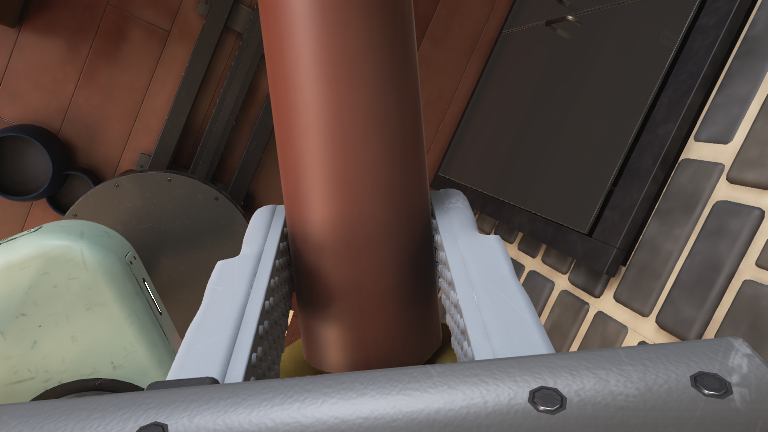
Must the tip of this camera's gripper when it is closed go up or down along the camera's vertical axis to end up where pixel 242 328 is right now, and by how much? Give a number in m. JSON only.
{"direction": "down", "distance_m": 0.019}

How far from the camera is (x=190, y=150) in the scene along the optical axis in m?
1.343

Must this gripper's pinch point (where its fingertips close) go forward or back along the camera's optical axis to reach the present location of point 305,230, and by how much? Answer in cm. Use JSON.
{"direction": "back", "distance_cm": 2.7}

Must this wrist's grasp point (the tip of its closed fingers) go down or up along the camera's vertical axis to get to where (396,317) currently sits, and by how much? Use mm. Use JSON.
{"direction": "down", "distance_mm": 22}

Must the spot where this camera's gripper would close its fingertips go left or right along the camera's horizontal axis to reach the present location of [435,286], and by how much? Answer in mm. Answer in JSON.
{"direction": "right", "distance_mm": 21}

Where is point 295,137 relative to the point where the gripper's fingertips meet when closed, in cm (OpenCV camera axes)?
(-1.5, -2.2, -3.1)

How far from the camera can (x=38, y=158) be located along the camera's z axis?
1250 millimetres

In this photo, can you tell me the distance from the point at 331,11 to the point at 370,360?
0.276ft

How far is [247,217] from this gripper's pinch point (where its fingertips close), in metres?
1.137

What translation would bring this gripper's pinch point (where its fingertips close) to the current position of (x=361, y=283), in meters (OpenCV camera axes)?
(0.001, 0.013, -0.030)

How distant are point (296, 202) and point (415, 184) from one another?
0.030 m

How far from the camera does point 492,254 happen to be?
124 millimetres

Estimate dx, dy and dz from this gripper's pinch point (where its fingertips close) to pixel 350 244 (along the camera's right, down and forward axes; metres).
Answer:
(-0.002, 0.004, -0.031)

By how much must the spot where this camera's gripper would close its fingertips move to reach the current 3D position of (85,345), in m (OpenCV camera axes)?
(-0.271, 0.117, 0.346)

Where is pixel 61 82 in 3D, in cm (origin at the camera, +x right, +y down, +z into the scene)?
(-73.5, -30.4, 124.7)

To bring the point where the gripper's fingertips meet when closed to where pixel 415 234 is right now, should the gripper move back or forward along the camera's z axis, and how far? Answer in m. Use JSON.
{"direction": "back", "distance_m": 0.025}

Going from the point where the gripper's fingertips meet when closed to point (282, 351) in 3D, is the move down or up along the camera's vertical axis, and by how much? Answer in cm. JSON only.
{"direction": "down", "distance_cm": 2.9}

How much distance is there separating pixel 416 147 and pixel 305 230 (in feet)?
0.115

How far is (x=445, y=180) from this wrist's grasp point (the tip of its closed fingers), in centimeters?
127.0

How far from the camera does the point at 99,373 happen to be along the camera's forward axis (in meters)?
0.518
